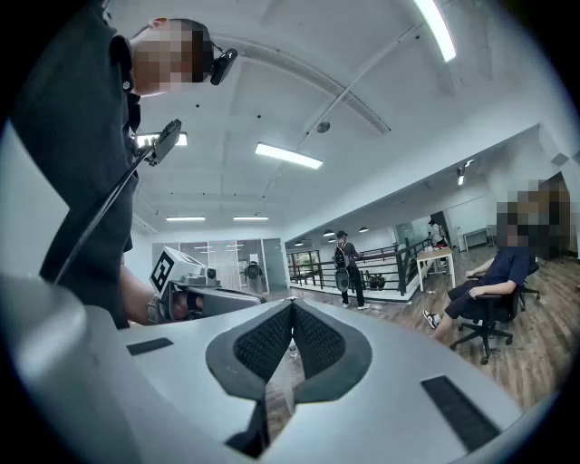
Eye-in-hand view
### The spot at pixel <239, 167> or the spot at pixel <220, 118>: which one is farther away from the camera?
The spot at pixel <239, 167>

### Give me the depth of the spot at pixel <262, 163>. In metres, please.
~3.19 meters

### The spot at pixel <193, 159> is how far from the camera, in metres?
~2.57 meters

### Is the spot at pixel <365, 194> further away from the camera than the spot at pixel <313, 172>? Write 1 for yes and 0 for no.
0

